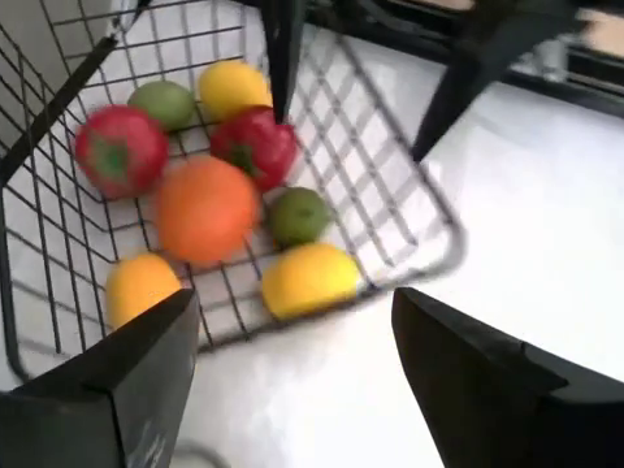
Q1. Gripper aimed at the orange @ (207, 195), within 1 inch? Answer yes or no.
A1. No.

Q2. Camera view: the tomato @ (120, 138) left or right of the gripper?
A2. Left.

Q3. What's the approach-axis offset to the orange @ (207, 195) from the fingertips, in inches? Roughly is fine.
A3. 7 inches.

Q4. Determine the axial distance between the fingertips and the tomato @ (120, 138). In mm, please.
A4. 221 millimetres.

